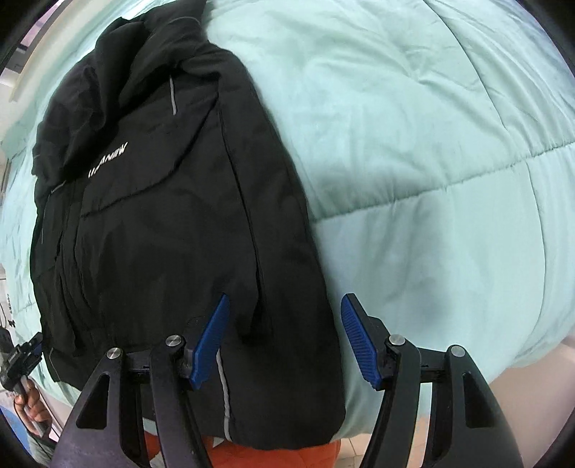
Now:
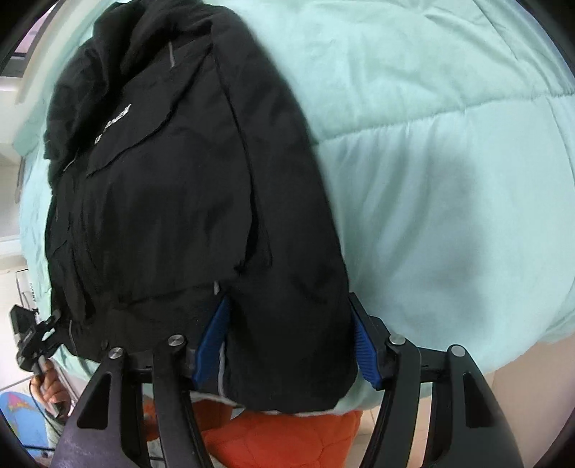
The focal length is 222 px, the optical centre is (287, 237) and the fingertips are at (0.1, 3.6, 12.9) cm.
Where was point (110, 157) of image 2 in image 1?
[107, 200]
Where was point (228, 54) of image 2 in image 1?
[235, 120]
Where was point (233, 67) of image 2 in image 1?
[240, 138]
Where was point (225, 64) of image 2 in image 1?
[231, 129]
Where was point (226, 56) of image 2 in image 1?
[233, 122]
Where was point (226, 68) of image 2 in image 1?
[233, 135]
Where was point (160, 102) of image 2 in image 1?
[161, 154]
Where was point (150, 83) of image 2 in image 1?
[149, 126]
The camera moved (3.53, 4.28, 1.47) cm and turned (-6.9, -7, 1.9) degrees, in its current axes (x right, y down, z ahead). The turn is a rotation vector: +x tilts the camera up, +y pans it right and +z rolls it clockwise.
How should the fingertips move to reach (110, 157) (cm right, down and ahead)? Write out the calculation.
Match in image 1: (107, 200)
Lens distortion: too large to triangulate
Depth: about 16.9 cm
Right of the camera: about -19.0 cm
Down from the camera: about -8.5 cm
Offset = (right, down, depth) - fingertips = (-19.0, -8.5, 16.9) - (0.1, 3.6, 12.9) = (-19.1, -12.1, 4.0) cm
Between the fingers? no
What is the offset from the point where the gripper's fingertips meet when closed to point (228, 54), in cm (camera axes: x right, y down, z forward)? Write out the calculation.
Match in image 1: (235, 120)
Lens distortion: too large to triangulate
Depth: about 14.0 cm
Right of the camera: about -5.2 cm
Down from the camera: about -16.1 cm
Offset = (right, down, depth) - fingertips = (-5.2, -16.1, 14.0) - (0.1, 3.6, 12.9) = (-5.3, -19.7, 1.1) cm
Between the fingers? no
